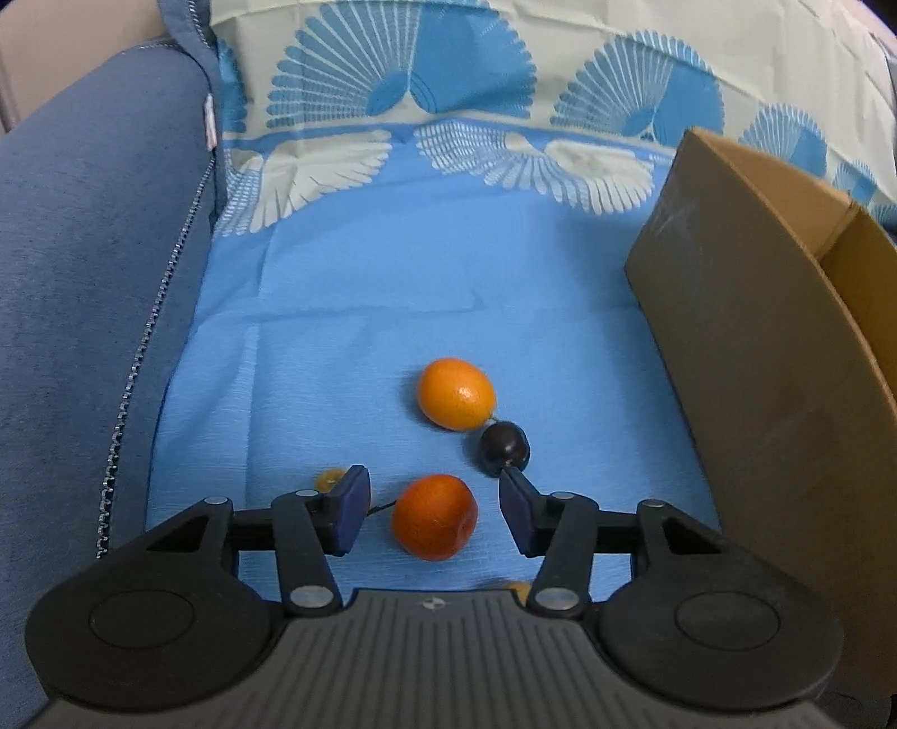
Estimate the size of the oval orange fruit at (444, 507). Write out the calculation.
Actual size ~ 3.7 cm
Edges: (404, 548), (467, 486)
Size in pixels = sqrt((467 - 404)**2 + (548 - 486)**2) = 88 px
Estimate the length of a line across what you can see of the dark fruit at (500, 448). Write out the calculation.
Actual size ~ 2.5 cm
Edges: (478, 454), (527, 441)
Size in pixels = sqrt((527 - 478)**2 + (454 - 441)**2) = 51 px
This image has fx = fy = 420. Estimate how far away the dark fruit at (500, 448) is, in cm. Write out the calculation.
Distance from the camera = focal length * actual size / size in pixels = 420 * 2.5 / 51 = 20.6 cm
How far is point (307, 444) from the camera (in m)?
0.211
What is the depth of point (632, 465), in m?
0.218
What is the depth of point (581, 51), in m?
0.322
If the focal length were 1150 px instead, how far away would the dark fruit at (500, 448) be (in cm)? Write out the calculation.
Distance from the camera = focal length * actual size / size in pixels = 1150 * 2.5 / 51 = 56.4 cm
